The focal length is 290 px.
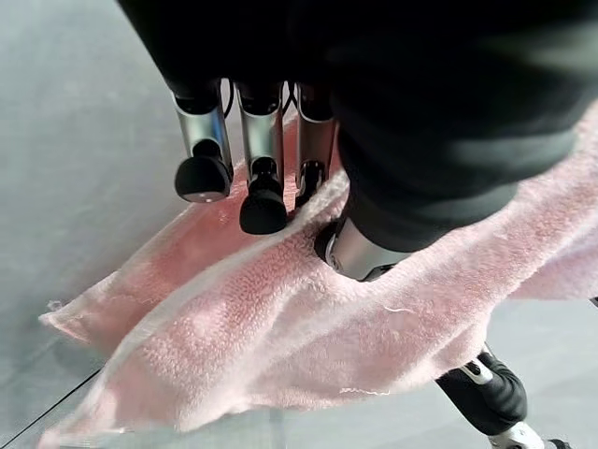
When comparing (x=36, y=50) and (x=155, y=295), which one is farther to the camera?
(x=155, y=295)

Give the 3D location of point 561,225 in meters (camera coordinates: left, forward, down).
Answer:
(-0.117, 0.134, -0.007)

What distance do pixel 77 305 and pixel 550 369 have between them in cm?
83.7

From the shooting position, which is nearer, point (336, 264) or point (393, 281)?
point (336, 264)

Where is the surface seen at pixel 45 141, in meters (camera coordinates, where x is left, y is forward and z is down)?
(0.140, 0.158, -0.054)

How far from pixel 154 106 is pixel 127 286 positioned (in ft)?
0.423

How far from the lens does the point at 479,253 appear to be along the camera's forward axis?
16.1cm

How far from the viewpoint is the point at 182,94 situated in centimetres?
10.6

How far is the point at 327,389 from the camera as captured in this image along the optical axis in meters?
0.225

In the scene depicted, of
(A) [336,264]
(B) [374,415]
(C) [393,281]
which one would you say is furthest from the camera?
(B) [374,415]

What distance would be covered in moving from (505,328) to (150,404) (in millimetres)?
476

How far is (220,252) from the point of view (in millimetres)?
187

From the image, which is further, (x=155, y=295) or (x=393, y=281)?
(x=155, y=295)

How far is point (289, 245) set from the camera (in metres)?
0.143

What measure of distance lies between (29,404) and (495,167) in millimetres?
507

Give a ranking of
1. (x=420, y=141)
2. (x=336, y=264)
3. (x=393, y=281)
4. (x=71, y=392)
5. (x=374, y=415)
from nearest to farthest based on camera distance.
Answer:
(x=420, y=141), (x=336, y=264), (x=393, y=281), (x=71, y=392), (x=374, y=415)

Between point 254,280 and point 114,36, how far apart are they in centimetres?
13.1

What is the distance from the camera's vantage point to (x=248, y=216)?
134 mm

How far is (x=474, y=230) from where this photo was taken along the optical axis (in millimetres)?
152

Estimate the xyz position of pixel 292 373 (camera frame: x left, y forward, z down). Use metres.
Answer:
(0.009, 0.222, 0.099)

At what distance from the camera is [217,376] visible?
20.4cm

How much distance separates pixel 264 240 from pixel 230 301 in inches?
1.87

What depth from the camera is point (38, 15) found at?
124mm
